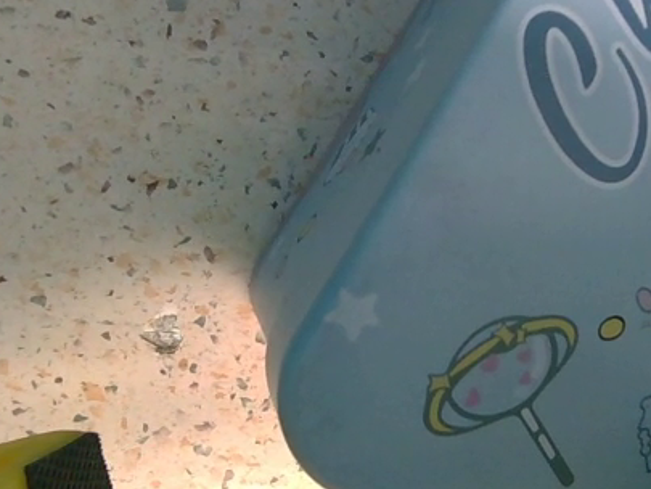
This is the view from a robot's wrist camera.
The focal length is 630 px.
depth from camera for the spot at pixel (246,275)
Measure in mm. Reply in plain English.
The range from the camera to the spot at pixel (246,275) is 144 mm.
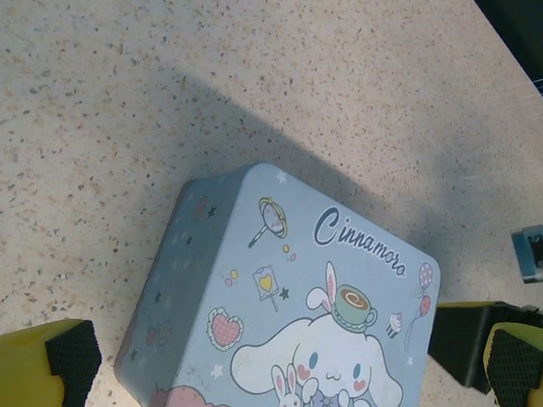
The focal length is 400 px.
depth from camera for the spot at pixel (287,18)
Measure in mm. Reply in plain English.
The range from the camera to the spot at pixel (287,18) is 300 mm.
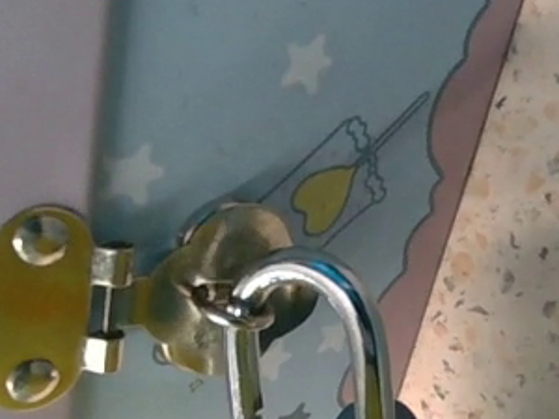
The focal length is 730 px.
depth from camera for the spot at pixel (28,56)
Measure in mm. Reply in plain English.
The range from the camera to the spot at pixel (28,56) is 67 mm.
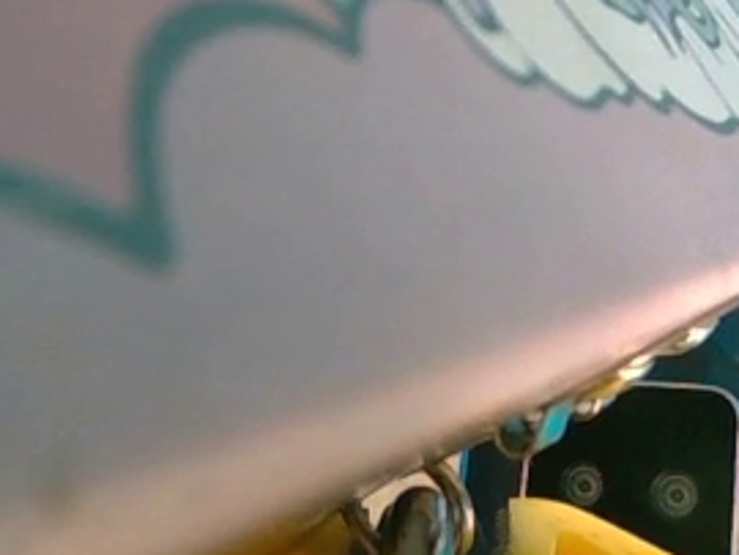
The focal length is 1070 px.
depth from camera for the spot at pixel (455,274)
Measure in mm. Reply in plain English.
The range from the camera to the spot at pixel (455,274) is 64 mm.
